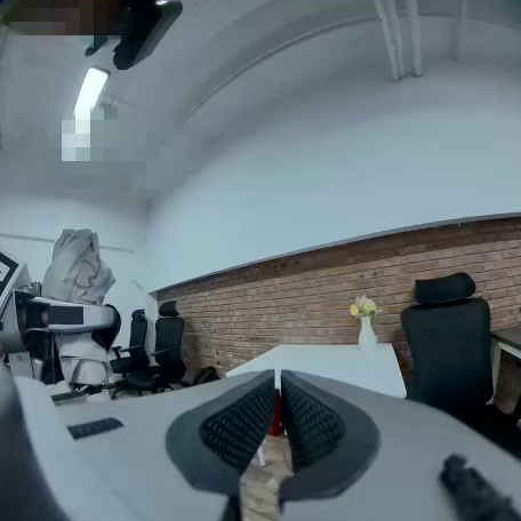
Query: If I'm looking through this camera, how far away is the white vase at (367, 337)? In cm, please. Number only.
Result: 89.6
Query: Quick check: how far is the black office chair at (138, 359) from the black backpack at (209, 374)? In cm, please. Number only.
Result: 125.9
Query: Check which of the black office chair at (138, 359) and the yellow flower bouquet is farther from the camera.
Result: black office chair
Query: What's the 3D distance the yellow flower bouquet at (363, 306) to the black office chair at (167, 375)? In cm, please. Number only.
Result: 207.5
